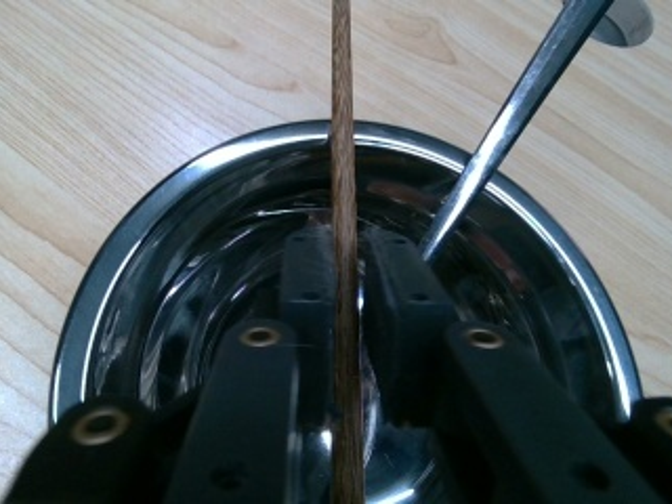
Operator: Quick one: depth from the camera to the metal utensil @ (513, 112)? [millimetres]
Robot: It's 125 millimetres away.
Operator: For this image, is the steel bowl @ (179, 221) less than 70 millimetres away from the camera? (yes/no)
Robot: no
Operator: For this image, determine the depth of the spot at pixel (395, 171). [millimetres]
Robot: It's 135 millimetres away.
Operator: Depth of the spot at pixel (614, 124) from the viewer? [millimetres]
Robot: Around 221 millimetres.
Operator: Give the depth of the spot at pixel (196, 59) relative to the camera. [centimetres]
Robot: Somewhere near 19.2 centimetres.
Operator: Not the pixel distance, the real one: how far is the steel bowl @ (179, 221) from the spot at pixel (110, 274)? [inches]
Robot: 0.9 inches or so.
